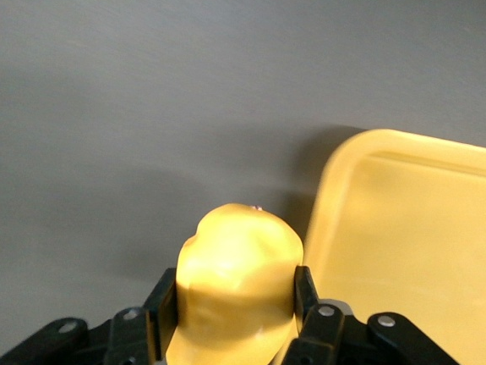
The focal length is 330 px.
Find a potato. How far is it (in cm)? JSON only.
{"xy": [236, 284], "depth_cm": 13.5}
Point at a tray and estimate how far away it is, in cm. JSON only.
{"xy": [425, 246], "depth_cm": 25.8}
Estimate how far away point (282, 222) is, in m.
0.16
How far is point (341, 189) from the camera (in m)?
0.23
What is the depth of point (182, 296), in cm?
13.9
